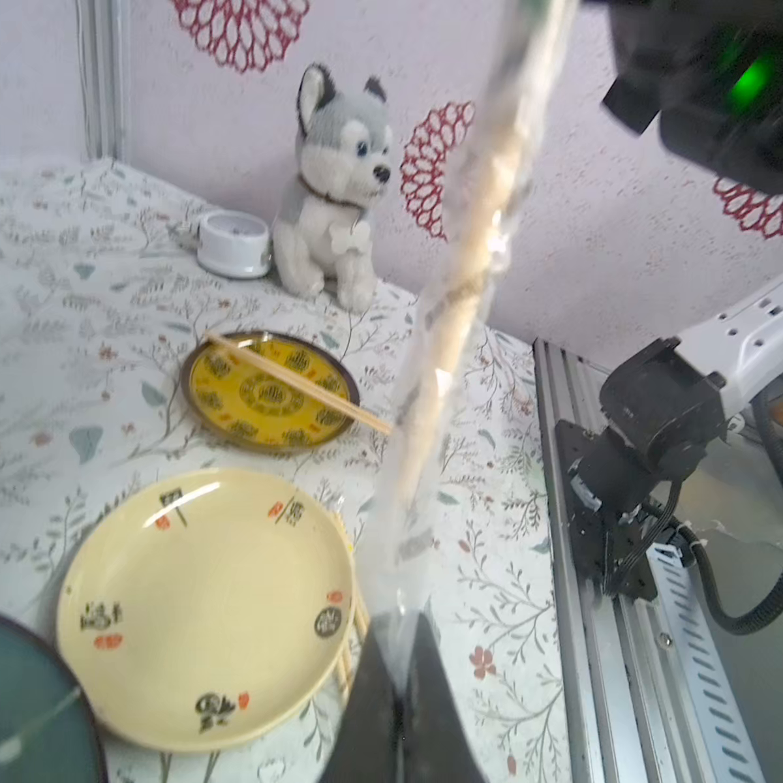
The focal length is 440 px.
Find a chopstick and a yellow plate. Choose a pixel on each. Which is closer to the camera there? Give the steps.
Chopstick: at (276, 370), depth ≈ 39.0 cm
Yellow plate: at (207, 591), depth ≈ 25.0 cm
Compare the depths: 25.0 < 39.0
Closer to the camera: yellow plate
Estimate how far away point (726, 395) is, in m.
0.325
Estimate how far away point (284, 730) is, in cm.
21.9
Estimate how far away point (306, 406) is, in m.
0.397
